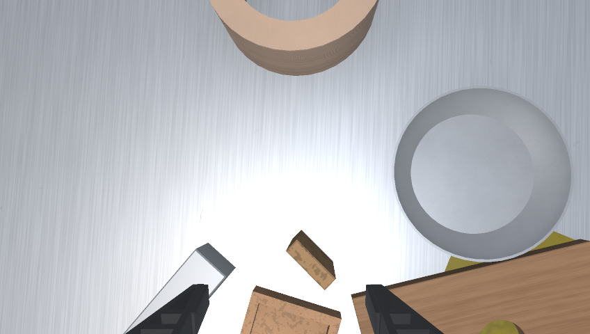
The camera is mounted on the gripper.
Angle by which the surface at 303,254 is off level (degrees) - 1°
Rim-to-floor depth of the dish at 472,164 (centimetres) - 1.4 cm
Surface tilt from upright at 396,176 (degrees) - 41°
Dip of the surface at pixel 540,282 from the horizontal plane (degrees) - 0°
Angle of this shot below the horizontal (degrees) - 85°
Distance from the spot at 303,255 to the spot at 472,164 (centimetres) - 13.1 cm
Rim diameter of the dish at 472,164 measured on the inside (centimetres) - 10.8 cm
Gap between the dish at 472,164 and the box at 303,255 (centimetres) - 5.5 cm
